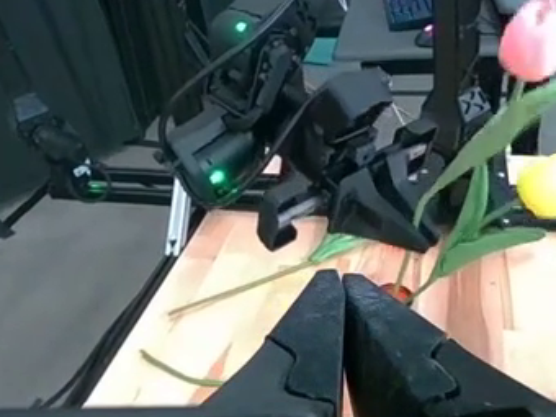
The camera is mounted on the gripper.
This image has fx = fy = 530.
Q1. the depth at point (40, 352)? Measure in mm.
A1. 1733 mm.

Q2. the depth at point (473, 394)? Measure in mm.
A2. 58 mm.

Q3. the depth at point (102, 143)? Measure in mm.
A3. 2750 mm.

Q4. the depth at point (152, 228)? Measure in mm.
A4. 2217 mm.

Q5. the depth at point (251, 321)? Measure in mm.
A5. 606 mm.

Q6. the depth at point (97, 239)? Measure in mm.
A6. 2204 mm.

